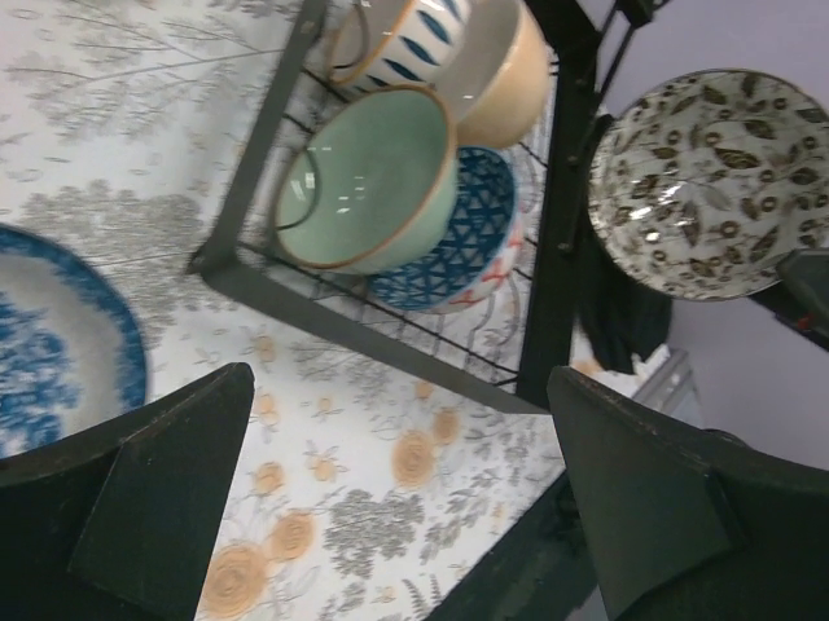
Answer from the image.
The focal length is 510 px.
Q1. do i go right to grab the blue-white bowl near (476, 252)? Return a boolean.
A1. True

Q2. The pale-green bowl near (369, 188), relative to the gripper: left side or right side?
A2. Left

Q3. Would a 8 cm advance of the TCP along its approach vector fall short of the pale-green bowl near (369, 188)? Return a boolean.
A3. True

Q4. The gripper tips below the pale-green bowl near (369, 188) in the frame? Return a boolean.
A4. True

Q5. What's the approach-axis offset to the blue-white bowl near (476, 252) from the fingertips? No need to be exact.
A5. ~7 in

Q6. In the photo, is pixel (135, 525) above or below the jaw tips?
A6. Below

